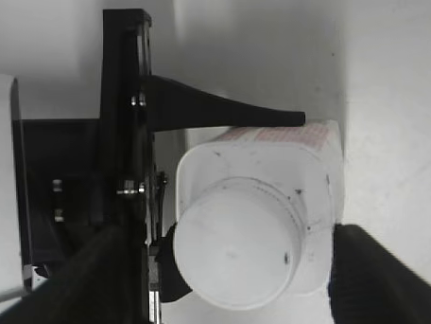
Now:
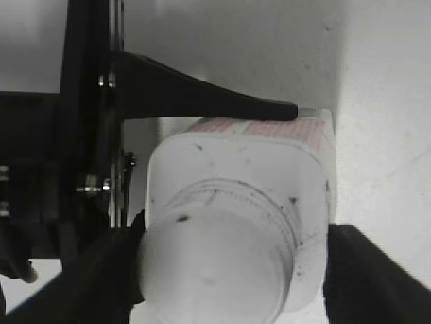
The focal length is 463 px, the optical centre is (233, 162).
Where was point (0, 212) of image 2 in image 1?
[56, 218]
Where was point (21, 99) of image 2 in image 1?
[69, 124]
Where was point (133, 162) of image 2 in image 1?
[165, 180]
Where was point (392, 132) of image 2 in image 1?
[399, 142]
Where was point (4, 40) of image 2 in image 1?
[52, 79]
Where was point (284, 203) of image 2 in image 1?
[290, 194]
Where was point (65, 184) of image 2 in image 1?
[108, 191]
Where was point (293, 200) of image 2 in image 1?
[299, 191]
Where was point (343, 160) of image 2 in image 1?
[356, 171]
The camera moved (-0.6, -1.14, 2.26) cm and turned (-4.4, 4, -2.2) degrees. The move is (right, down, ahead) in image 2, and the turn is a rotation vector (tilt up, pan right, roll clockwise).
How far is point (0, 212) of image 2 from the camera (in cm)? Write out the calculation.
Match in image 1: (56, 218)
Lens distortion: small
Corrected for the turn = (56, 218) rotated by (4.4, -4, 2.2) degrees = (18, 176)
Parallax in y = 176 - 212 = -36 px
Pixels from centre = 176 - 162 = 14 px
Depth = (focal length * move down - pixels from centre * move ahead) / parallax = (463 * (-1.14) - 14 * 2.26) / (-36) = (-527.82 - 31.64) / (-36) = -559.46 / (-36) = 15.5 cm
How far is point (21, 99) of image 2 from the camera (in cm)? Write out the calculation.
Match in image 1: (69, 124)
Lens distortion: small
Corrected for the turn = (69, 124) rotated by (4.4, -4, 2.2) degrees = (32, 79)
Parallax in y = 79 - 99 = -20 px
Pixels from centre = 79 - 162 = -83 px
Depth = (focal length * move down - pixels from centre * move ahead) / parallax = (463 * (-1.14) - (-83) * 2.26) / (-20) = (-527.82 - (-187.58)) / (-20) = -340.24 / (-20) = 17.0 cm
